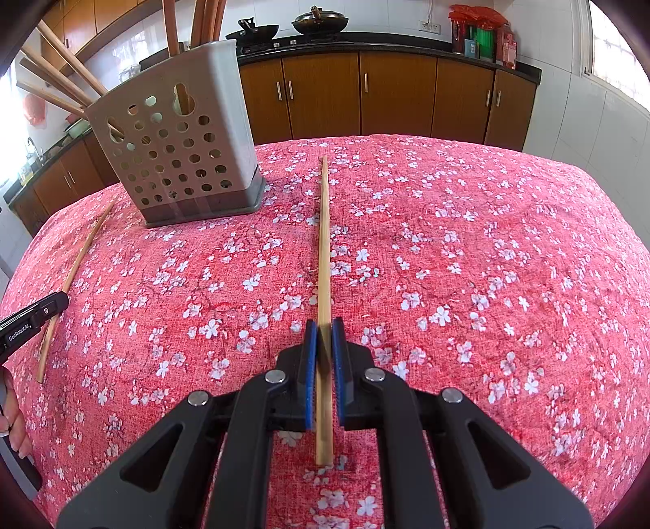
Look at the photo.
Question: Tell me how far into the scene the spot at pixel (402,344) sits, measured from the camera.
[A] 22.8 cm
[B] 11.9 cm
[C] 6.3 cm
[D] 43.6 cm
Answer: [B] 11.9 cm

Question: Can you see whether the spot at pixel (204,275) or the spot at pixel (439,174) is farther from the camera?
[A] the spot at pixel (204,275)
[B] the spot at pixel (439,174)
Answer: [B] the spot at pixel (439,174)

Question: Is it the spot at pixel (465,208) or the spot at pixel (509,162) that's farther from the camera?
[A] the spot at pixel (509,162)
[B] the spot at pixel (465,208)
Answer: [A] the spot at pixel (509,162)

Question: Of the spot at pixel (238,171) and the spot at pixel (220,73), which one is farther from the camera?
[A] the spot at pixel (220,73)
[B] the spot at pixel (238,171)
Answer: [B] the spot at pixel (238,171)

